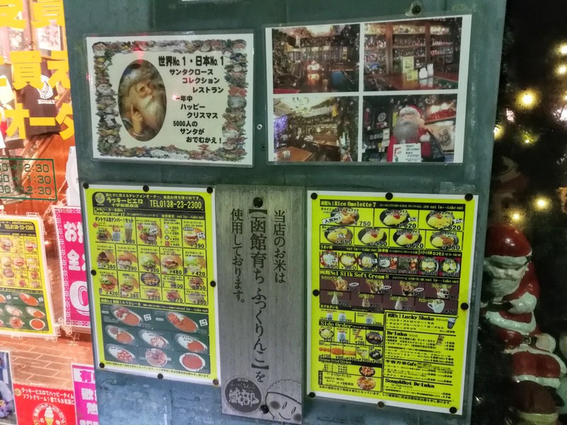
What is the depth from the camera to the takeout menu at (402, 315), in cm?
72.3
